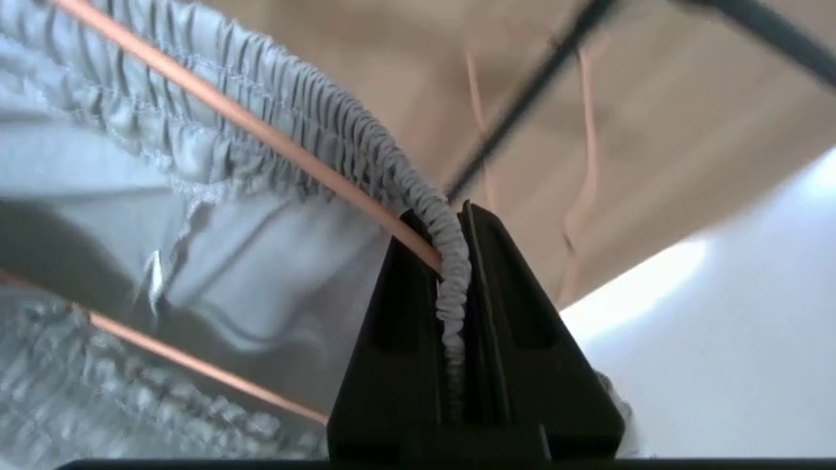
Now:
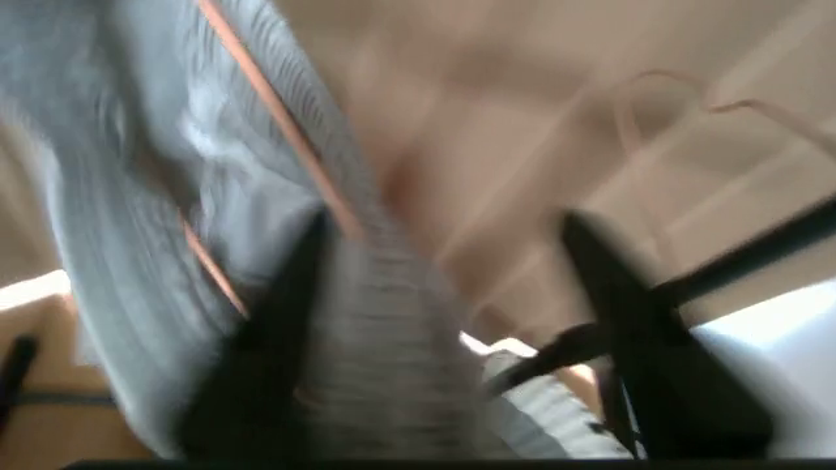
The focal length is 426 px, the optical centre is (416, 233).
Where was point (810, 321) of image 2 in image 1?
[681, 281]
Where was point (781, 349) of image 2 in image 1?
[661, 308]
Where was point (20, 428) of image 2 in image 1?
out of view
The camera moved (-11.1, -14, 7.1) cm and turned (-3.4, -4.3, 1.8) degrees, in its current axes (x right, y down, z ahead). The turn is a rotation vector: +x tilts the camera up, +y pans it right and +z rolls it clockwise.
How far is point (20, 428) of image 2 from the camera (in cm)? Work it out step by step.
Same point in image 1: out of view, so can't triangulate
Depth by eye ≈ 73.5 cm
